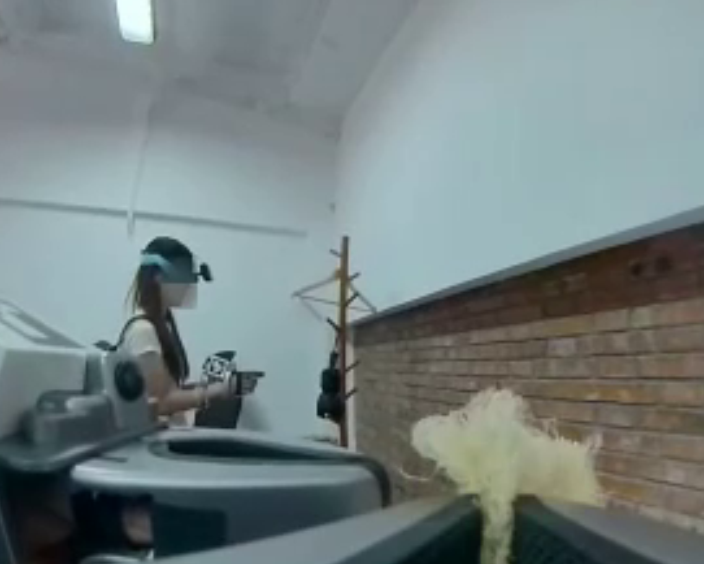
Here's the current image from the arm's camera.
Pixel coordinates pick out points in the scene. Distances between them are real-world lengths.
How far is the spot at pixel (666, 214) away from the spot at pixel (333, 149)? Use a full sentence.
Measured in 3D, the distance from the spot at pixel (666, 214) to the spot at pixel (333, 149) is 290.4 cm.
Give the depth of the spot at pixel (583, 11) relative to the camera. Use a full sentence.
The z-distance from the camera to the spot at pixel (583, 11) is 75.9 cm.
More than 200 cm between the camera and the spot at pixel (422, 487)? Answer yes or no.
no
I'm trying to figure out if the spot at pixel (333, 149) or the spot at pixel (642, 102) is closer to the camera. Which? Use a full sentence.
Of the spot at pixel (333, 149) and the spot at pixel (642, 102), the shallower in depth is the spot at pixel (642, 102).
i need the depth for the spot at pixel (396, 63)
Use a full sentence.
From the viewpoint of this photo, the spot at pixel (396, 63) is 213.0 cm away.
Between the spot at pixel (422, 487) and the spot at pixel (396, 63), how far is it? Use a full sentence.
The vector from the spot at pixel (396, 63) to the spot at pixel (422, 487) has a length of 226.8 cm.
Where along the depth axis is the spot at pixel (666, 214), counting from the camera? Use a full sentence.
The spot at pixel (666, 214) lies at roughly 53.3 cm from the camera.
